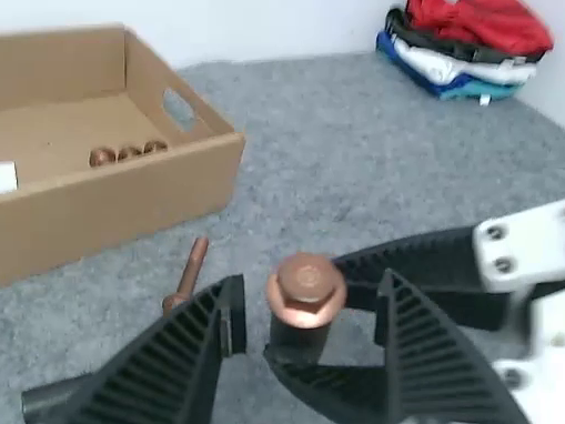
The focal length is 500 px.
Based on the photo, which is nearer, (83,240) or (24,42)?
(83,240)

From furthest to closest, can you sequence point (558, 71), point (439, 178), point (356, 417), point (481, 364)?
point (558, 71), point (439, 178), point (356, 417), point (481, 364)

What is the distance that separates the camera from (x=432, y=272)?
0.494 feet

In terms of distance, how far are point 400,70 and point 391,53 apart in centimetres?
2.6

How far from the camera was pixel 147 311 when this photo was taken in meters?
0.31

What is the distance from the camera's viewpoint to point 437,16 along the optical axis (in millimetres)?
659

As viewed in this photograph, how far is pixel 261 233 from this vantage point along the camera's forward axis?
0.39 meters

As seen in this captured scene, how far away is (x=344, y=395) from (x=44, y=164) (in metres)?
0.33

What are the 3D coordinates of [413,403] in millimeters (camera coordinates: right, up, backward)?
(21, -31, -82)

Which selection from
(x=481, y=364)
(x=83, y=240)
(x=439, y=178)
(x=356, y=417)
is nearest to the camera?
(x=481, y=364)

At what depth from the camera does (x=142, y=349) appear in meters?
0.10

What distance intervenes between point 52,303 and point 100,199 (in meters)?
0.07

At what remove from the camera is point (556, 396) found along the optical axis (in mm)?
107

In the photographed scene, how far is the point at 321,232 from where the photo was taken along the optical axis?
1.331 ft

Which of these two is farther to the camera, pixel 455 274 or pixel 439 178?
pixel 439 178

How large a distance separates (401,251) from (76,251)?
0.785 feet

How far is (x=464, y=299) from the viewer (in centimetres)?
14.8

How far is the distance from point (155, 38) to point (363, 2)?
0.956ft

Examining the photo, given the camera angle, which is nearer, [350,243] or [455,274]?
[455,274]

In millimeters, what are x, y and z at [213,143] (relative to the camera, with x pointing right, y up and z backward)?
(-48, 47, -344)

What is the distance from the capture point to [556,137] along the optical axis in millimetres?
646

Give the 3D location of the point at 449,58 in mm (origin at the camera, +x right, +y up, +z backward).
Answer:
(208, 192, -627)

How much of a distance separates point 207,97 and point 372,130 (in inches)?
7.22
